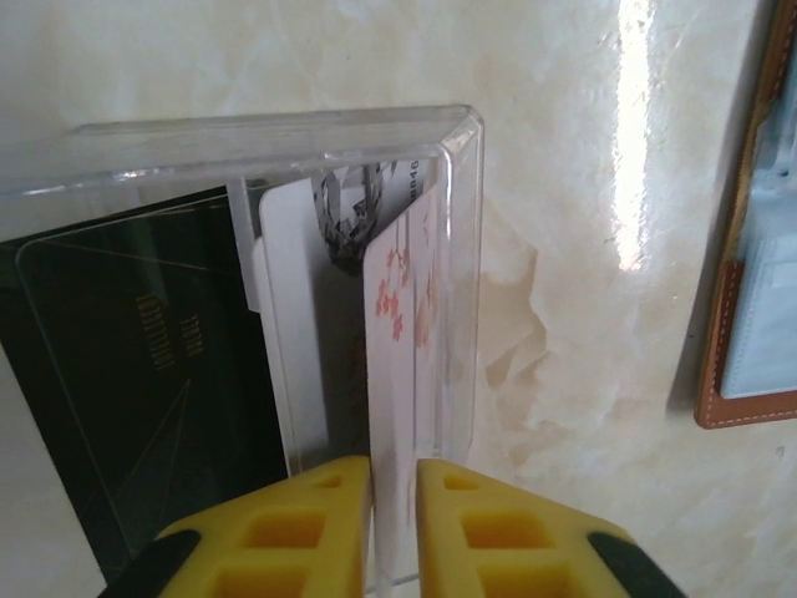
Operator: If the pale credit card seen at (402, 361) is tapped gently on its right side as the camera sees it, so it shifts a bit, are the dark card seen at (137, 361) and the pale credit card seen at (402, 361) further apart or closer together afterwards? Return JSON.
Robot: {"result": "closer together"}
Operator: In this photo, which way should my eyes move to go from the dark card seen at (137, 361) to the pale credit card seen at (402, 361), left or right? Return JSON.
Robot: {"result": "right"}
